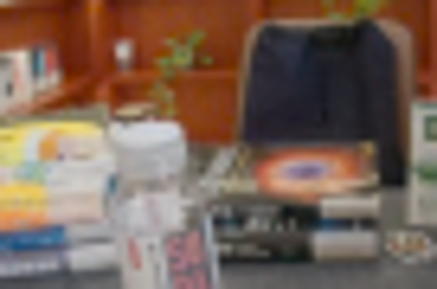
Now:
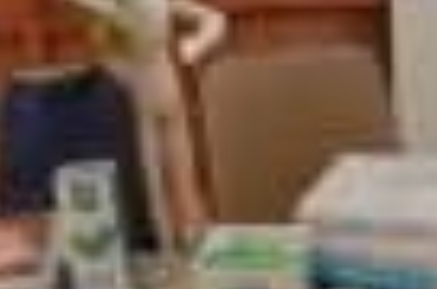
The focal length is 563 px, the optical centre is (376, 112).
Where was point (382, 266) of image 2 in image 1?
out of view
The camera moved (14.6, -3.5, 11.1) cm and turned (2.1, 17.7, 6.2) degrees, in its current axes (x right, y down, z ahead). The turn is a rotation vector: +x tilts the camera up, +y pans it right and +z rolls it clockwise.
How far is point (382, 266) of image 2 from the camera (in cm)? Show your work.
Same point in image 1: out of view, so can't triangulate
Depth ≈ 48.7 cm
